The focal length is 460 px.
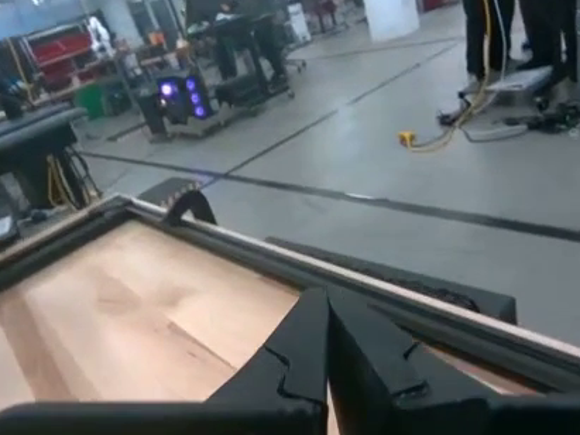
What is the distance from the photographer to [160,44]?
4843mm

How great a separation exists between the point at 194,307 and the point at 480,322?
0.869 ft

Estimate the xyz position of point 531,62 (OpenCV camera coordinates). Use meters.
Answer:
(1.667, -1.068, 3.204)

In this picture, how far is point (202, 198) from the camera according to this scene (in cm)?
64.9

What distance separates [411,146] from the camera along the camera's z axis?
3.003 meters

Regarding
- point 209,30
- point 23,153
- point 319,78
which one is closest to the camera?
point 23,153

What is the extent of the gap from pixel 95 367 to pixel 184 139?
4.741 meters

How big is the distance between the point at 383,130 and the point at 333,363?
3455mm

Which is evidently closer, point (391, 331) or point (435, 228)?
point (391, 331)

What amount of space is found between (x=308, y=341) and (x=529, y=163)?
2.594 meters

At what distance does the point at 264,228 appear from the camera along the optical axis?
2582mm

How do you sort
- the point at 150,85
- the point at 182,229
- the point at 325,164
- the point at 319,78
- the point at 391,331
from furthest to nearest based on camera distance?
the point at 319,78
the point at 150,85
the point at 325,164
the point at 182,229
the point at 391,331

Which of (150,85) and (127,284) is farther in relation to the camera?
(150,85)

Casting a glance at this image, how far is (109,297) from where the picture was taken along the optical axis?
518 mm

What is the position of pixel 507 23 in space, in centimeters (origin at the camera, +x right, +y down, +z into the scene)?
(147.9, -132.2, 315.5)

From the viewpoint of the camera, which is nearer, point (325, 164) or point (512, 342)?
point (512, 342)

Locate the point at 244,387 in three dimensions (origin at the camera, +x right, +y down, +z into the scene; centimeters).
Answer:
(-0.6, 2.3, 6.1)

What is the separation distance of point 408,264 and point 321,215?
28.55 inches

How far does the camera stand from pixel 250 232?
2.581 m

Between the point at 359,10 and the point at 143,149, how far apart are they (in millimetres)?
3415

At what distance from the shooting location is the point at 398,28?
538.1 centimetres

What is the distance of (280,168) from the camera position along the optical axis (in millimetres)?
3325

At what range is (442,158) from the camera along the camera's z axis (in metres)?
2.702
